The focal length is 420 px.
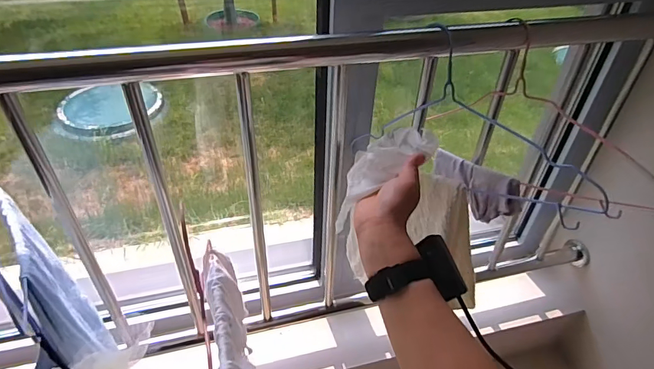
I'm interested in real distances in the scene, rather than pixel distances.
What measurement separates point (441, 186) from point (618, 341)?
2.373ft

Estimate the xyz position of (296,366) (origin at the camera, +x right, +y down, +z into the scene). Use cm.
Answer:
(-6.5, 38.1, 87.6)

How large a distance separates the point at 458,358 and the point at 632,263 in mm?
738

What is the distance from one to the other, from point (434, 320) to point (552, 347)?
35.52 inches

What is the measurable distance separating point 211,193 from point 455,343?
2.411 metres

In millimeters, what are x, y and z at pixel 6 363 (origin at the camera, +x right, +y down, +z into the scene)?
(-608, 339, 790)

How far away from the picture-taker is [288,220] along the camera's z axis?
2424 mm

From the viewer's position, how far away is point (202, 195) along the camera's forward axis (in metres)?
2.613

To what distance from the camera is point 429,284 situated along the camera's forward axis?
42.5 cm

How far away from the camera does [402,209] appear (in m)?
0.446

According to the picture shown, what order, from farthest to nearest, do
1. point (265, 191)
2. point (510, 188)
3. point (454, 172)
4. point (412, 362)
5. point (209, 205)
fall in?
1. point (265, 191)
2. point (209, 205)
3. point (454, 172)
4. point (510, 188)
5. point (412, 362)

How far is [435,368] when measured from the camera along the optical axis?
384 millimetres

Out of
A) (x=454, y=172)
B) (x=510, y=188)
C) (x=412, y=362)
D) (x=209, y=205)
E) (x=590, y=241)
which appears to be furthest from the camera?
(x=209, y=205)

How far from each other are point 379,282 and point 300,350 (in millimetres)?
549

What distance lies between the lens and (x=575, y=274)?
40.14 inches

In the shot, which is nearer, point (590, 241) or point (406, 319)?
point (406, 319)

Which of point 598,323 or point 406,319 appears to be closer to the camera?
point 406,319

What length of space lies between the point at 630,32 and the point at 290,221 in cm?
179.1

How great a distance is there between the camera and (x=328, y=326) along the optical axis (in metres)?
0.971

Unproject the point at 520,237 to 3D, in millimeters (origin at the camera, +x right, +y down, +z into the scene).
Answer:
(505, 138, 1087)

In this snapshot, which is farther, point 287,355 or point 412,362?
point 287,355

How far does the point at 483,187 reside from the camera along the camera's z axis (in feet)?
2.213

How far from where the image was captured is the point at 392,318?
421mm
